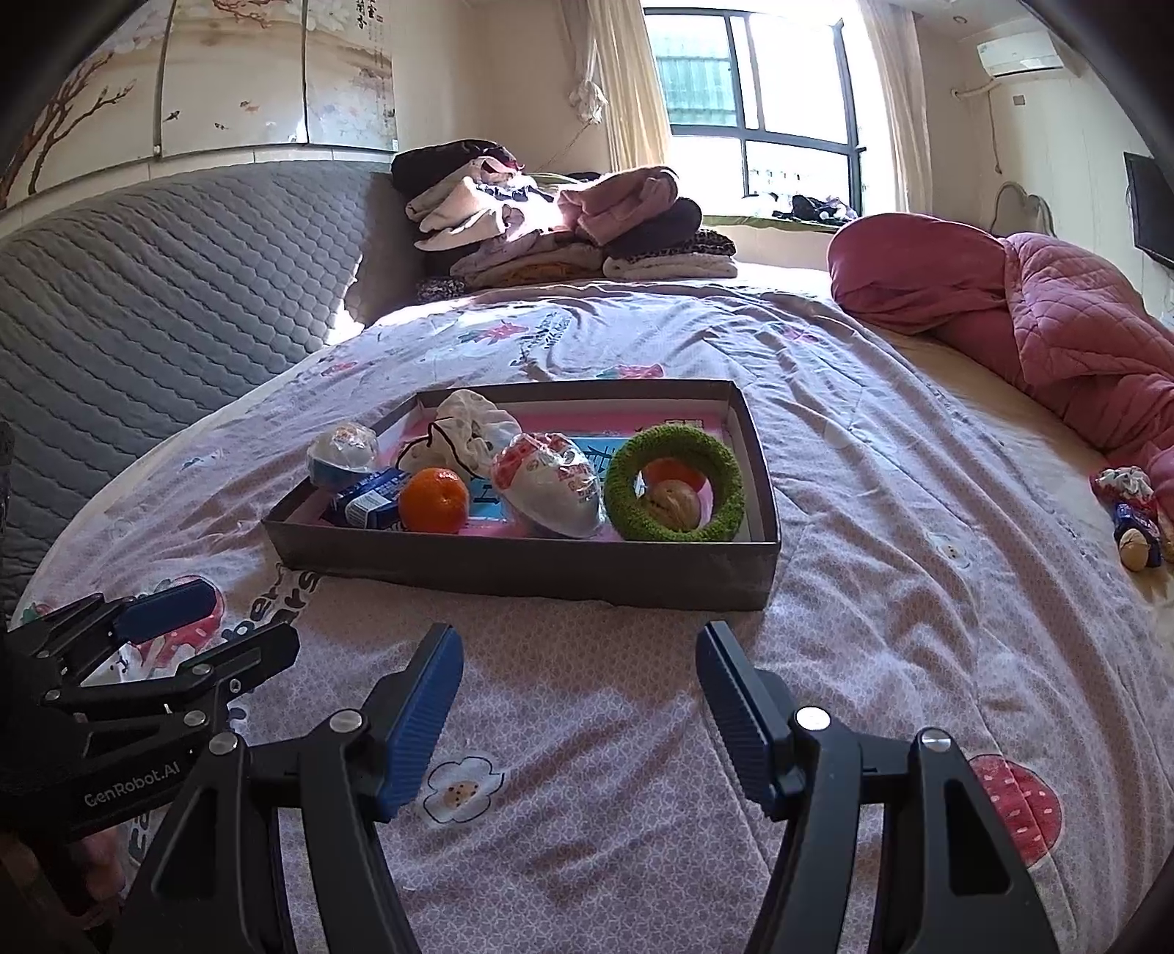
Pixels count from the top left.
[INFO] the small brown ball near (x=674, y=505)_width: 2.9 centimetres
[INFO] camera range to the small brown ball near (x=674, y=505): 21.3 centimetres
